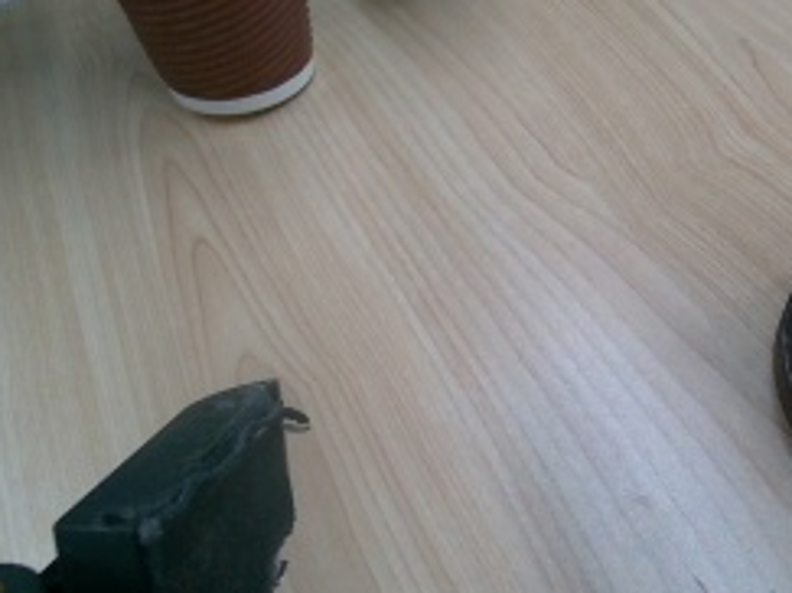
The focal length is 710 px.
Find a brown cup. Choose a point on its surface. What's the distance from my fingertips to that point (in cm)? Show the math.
Where the fingertips would meet: pixel (559, 422), depth ≈ 11.2 cm
Brown cup: pixel (223, 37), depth ≈ 26.0 cm
Ahead = object depth − fingertip depth = 26.0 − 11.2 = 14.8 cm
Right of the fingertips ≈ -11.2 cm
Down from the fingertips ≈ -13.3 cm
Straight-line distance = √(ahead² + right² + down²) = √(14.8² + (-11.2)² + (-13.3)²) = 22.8 cm
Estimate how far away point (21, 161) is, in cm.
29.0
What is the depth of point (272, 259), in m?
0.247
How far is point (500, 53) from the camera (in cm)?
29.5
